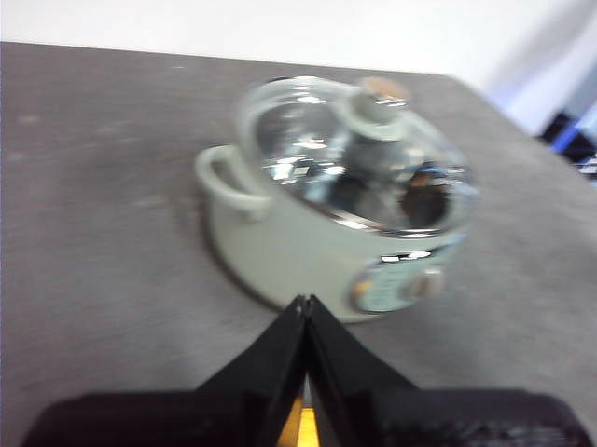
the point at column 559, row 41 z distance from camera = 1195 mm
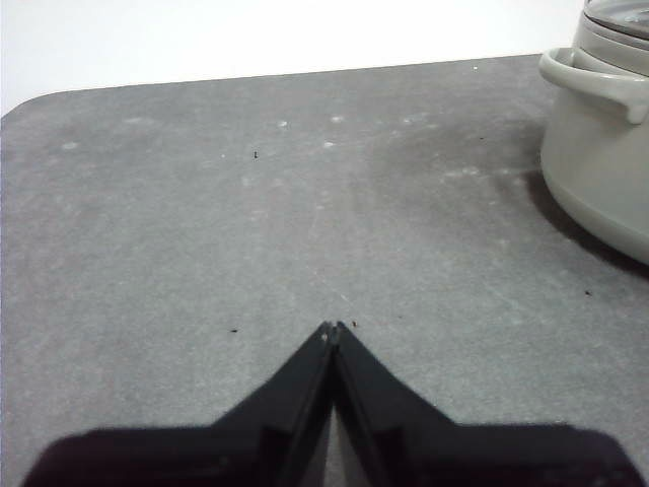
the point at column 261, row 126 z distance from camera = 535 mm
